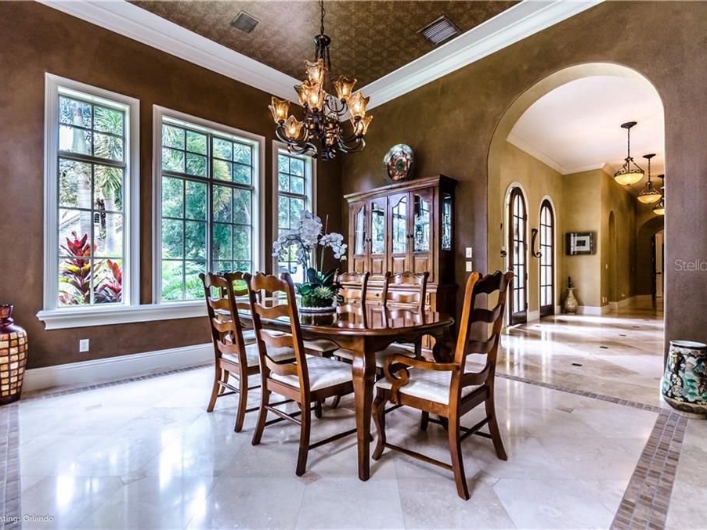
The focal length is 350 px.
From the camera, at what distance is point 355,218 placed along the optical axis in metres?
4.94

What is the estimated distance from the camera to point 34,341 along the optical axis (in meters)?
2.95

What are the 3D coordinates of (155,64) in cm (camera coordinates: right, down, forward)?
(-209, -211, 365)

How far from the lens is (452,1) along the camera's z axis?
10.9ft

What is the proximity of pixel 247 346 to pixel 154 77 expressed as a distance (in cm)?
308

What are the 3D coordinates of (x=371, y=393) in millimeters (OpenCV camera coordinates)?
(87, 642, 1771)

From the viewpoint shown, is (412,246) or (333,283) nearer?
(333,283)

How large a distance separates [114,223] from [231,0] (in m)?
2.40

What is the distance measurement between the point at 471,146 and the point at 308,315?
295 centimetres

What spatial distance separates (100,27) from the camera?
130 inches

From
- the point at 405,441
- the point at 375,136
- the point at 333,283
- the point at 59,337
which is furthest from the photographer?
the point at 375,136

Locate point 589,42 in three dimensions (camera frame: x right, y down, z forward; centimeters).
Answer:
(212, -201, 326)

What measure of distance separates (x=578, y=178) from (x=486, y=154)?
18.2 ft

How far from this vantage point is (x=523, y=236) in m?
6.82

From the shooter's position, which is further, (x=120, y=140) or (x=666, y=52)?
(x=120, y=140)

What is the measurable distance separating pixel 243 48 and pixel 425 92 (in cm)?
227

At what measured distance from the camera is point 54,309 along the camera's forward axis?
3.04 meters

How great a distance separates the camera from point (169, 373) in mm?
3454

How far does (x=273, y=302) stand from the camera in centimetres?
302

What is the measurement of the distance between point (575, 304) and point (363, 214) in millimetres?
5900

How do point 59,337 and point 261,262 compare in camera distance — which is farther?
point 261,262

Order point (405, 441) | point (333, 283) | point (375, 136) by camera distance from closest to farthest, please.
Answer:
point (405, 441), point (333, 283), point (375, 136)

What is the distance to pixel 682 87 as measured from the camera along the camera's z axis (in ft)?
9.15
